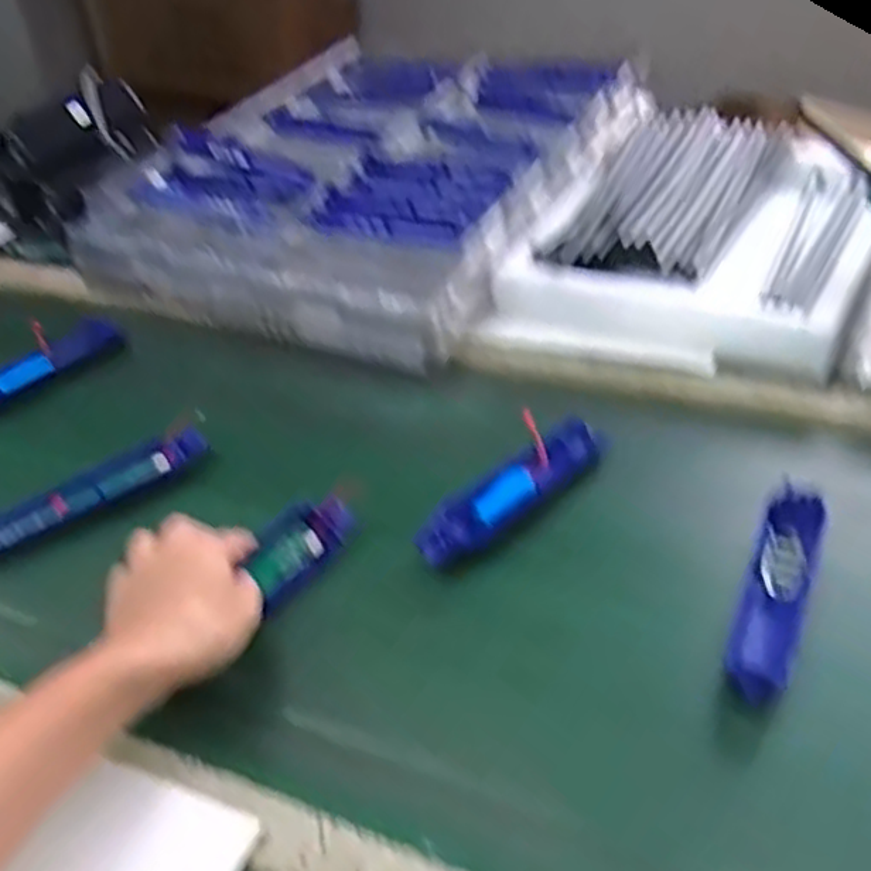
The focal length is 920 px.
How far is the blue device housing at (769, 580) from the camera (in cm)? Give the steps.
Edges: (802, 489), (747, 703)
Real size ≈ 13.1 cm
Size in pixels = √((802 − 747)² + (703 − 489)²) = 221 px
Depth = focal length × real size ÷ size in pixels = 920 × 13.1 ÷ 221 = 54.5 cm
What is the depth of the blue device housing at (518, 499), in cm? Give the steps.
Edges: (421, 555), (600, 433)
Real size ≈ 14.8 cm
Size in pixels = √((600 − 421)² + (555 − 433)²) = 217 px
Depth = focal length × real size ÷ size in pixels = 920 × 14.8 ÷ 217 = 62.7 cm
